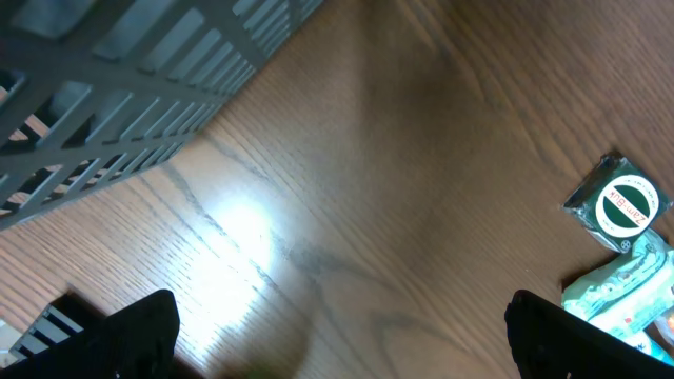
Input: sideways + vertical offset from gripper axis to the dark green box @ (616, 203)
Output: Right 0.243 m and down 0.069 m
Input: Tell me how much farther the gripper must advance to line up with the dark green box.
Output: 0.191 m
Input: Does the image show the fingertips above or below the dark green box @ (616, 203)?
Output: Below
